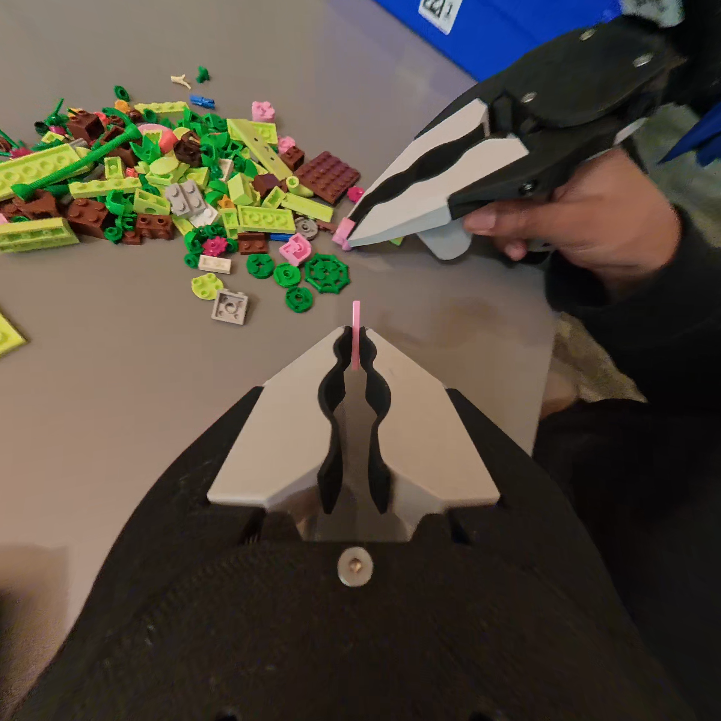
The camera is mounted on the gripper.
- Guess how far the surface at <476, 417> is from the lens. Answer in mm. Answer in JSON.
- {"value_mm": 86}
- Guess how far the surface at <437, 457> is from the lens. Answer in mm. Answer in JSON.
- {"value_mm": 73}
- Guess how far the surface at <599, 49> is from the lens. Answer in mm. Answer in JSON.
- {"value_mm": 142}
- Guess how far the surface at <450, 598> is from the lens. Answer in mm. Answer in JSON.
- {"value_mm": 47}
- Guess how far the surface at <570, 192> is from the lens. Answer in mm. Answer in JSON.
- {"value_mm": 168}
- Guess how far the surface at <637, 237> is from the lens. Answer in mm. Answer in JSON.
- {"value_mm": 178}
